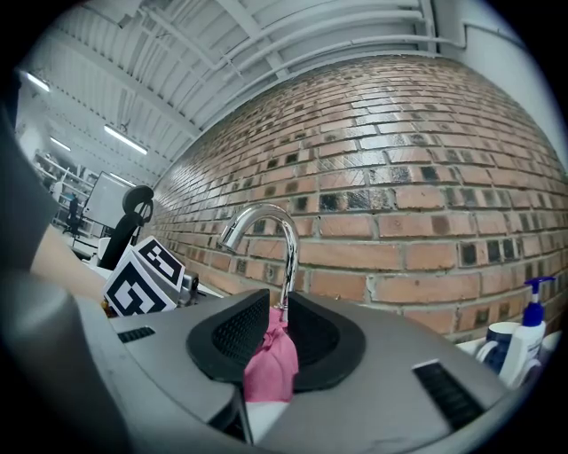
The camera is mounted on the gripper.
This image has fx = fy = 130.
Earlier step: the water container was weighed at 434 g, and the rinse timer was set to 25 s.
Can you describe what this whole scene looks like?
A wide-angle view shows a chrome faucet curving over a black basin, with a pink cloth in front of it. A brick wall stands behind, with a pump bottle and mugs off to the right and black-and-white patterned markers to the left. Above is a white ceiling with pipes and strip lights.
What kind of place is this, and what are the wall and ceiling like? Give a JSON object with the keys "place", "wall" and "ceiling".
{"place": "indoor room with a sink area", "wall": "reddish brick", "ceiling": "white with exposed pipes"}
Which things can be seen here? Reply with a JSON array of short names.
["faucet", "black basin", "pink cloth", "pump bottle", "mug", "black-and-white markers", "brick wall", "ceiling lights", "pipes"]
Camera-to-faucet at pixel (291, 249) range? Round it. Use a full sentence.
The range from the camera to the faucet at pixel (291, 249) is 9 inches.
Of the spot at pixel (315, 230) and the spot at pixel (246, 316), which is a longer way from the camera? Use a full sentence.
Seen from the camera, of the spot at pixel (315, 230) and the spot at pixel (246, 316) the further one is the spot at pixel (315, 230).
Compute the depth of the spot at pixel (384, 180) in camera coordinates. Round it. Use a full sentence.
Looking through the camera, the spot at pixel (384, 180) is about 10 inches away.
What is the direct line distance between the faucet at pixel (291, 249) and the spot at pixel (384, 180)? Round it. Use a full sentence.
A straight line from the faucet at pixel (291, 249) to the spot at pixel (384, 180) would be 11 inches long.
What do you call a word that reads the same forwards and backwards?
A palindrome
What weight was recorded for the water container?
The water container was weighed at 434 g.
